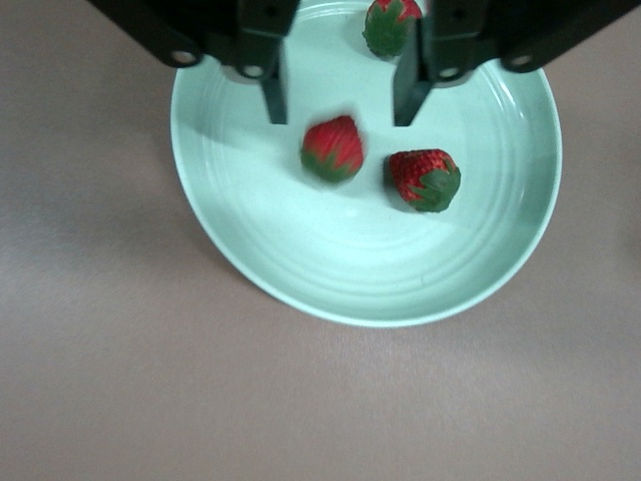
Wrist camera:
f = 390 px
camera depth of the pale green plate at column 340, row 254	19.7 centimetres
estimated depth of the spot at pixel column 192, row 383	18.5 centimetres
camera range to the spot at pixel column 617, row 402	21.3 centimetres
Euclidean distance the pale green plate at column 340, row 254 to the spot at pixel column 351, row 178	4.0 centimetres
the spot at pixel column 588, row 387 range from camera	21.2 centimetres
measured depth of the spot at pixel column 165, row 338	18.7 centimetres
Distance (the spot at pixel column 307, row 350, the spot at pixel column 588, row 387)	15.8 centimetres
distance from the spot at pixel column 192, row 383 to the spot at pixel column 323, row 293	7.6 centimetres
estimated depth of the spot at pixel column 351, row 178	20.5 centimetres
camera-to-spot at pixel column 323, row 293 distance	18.6 centimetres
